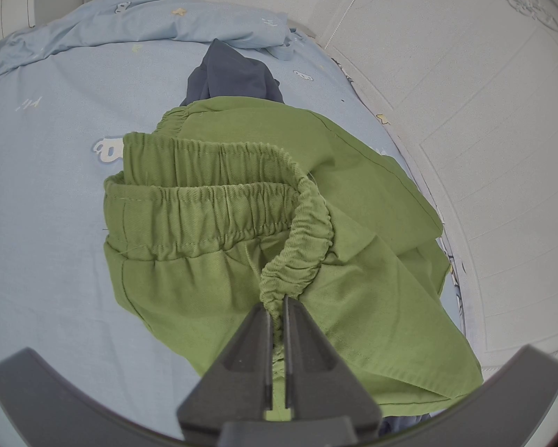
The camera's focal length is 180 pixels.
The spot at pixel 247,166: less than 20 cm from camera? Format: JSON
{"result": true}
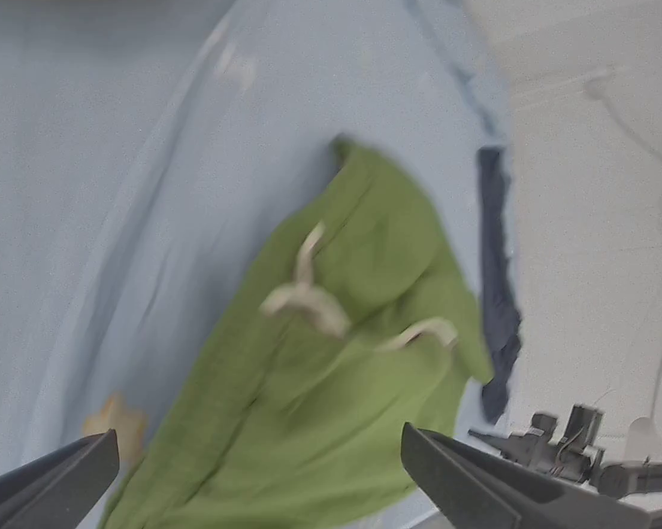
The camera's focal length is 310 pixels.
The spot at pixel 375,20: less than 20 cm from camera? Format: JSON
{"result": false}
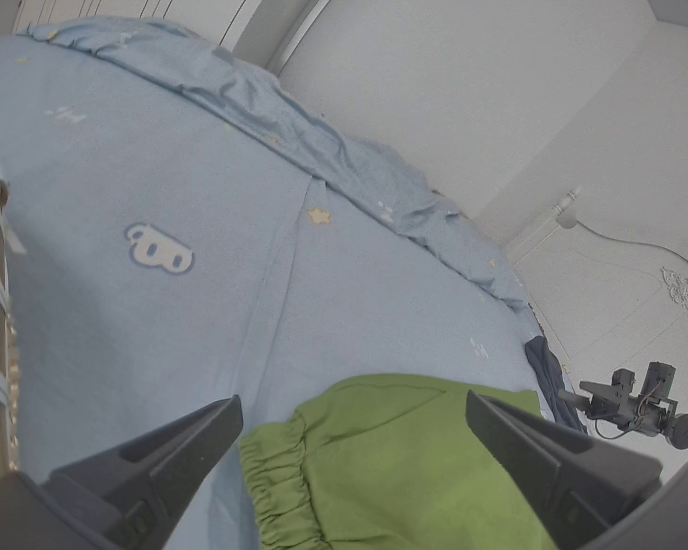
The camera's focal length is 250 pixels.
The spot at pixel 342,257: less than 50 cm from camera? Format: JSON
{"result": true}
